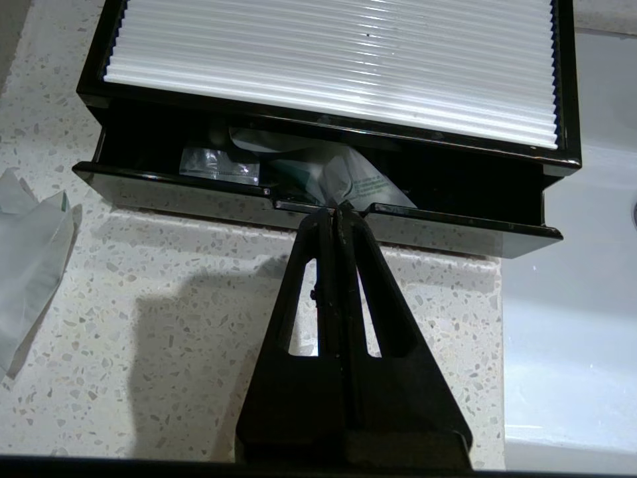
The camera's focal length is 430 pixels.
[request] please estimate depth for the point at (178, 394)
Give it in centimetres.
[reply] The camera is 20.7 centimetres from the point at (178, 394).
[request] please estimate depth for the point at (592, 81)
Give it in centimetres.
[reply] It's roughly 35.4 centimetres from the lens.
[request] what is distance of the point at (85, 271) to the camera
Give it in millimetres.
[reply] 218 millimetres.
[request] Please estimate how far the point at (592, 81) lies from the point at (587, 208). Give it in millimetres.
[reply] About 127 millimetres, straight-line.
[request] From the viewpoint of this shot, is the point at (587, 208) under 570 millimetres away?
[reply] yes
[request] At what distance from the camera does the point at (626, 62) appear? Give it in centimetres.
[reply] 33.5 centimetres, roughly.
